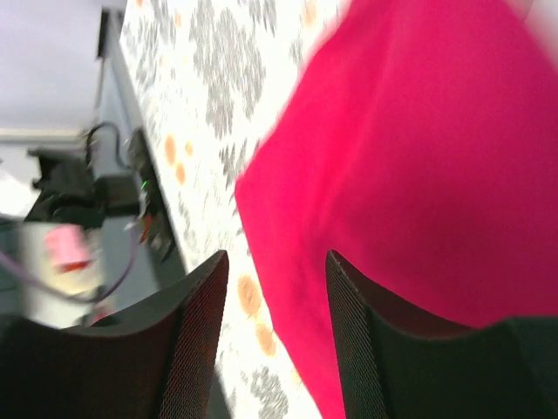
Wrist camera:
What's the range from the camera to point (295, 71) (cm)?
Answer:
23.1
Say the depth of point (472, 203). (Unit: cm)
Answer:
13.4
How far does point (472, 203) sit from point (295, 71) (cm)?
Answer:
14.9
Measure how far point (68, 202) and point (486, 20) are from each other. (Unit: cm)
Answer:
42.9
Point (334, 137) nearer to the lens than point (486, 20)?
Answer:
No
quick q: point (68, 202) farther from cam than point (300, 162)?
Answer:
Yes
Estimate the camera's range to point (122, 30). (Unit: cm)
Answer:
52.5
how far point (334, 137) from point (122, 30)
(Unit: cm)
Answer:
50.3
